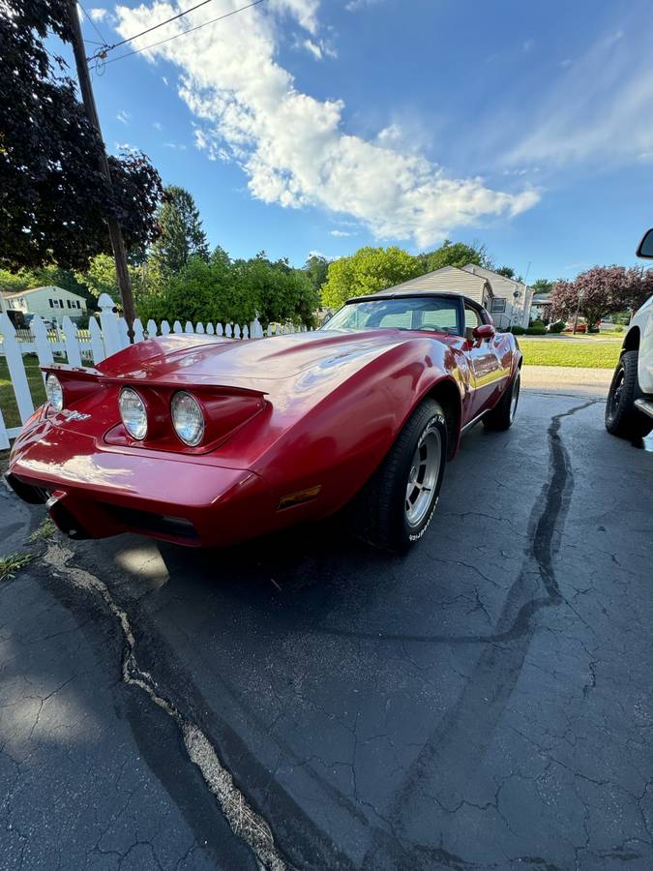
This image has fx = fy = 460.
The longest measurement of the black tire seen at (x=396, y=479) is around 2.4 feet.
